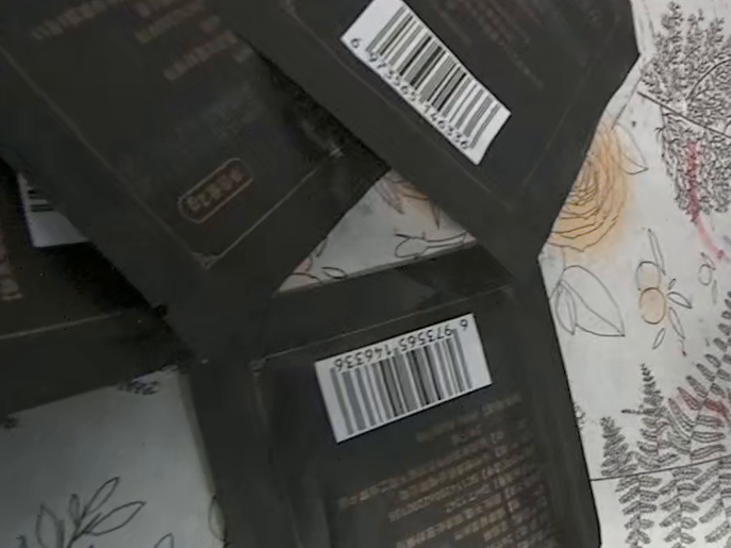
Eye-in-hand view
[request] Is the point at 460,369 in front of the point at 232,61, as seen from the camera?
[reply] no
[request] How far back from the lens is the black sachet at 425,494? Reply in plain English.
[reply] The camera is 16.1 centimetres from the black sachet at 425,494.
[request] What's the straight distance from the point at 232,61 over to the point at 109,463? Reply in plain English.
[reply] Straight line: 6.8 centimetres.
